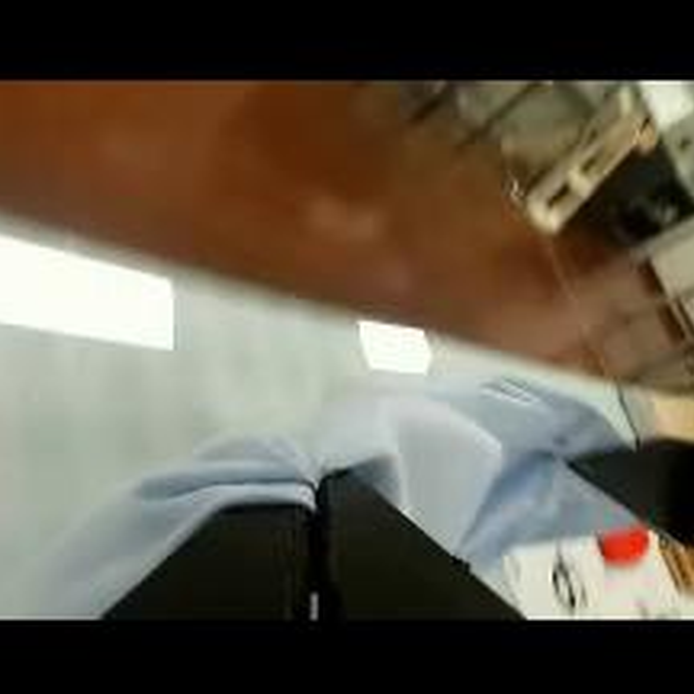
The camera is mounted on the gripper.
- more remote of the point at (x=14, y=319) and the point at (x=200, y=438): The point at (x=200, y=438).
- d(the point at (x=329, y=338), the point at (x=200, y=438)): 27.5 centimeters.
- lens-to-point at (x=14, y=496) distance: 51.9 centimeters.
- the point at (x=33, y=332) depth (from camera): 57.9 centimeters.
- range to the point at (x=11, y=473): 52.3 centimeters.
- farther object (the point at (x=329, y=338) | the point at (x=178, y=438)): The point at (x=329, y=338).
